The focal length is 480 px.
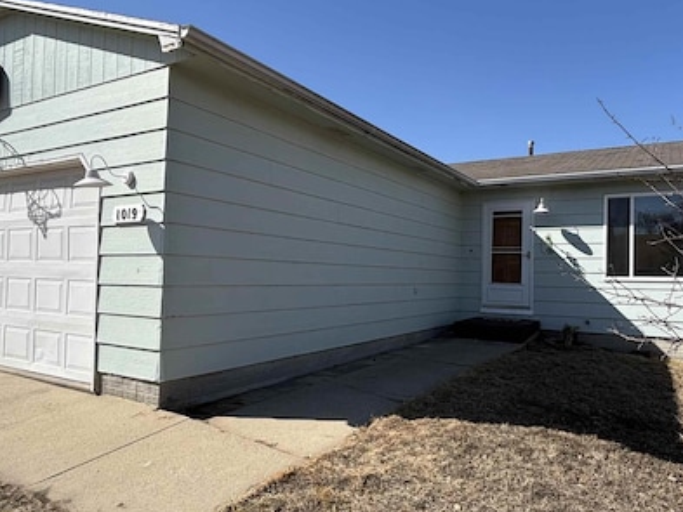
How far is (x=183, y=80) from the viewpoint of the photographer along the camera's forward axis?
4649 millimetres

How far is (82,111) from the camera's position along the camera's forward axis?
5.37 metres

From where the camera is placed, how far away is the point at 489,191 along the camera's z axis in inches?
374

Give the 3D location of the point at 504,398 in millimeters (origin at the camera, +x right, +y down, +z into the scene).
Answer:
(1751, 1512, 4870)

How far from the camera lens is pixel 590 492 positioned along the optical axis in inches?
110

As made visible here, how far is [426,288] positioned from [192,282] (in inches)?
201

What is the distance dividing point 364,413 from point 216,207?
8.11 feet

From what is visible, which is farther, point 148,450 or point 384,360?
point 384,360

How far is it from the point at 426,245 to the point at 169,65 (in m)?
5.45

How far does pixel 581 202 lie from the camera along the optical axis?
818cm

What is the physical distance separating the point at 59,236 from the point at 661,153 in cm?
956

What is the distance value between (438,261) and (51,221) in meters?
6.14

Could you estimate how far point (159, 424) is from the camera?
4.19 meters

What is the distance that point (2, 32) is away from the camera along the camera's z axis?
6.43 m

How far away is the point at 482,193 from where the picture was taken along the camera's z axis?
31.6 feet

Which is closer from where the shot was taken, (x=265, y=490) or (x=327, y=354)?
(x=265, y=490)

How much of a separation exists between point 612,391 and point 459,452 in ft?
9.30

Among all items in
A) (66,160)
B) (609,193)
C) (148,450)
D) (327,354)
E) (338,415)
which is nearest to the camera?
(148,450)

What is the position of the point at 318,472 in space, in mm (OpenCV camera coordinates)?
(-131, 1472, 3267)

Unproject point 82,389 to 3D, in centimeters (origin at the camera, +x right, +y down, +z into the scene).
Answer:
(-253, 134, 515)

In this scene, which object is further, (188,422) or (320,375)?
(320,375)

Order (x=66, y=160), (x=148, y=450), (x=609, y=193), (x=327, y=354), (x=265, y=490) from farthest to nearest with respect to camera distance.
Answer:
(x=609, y=193) > (x=327, y=354) > (x=66, y=160) > (x=148, y=450) > (x=265, y=490)

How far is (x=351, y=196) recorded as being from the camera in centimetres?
688
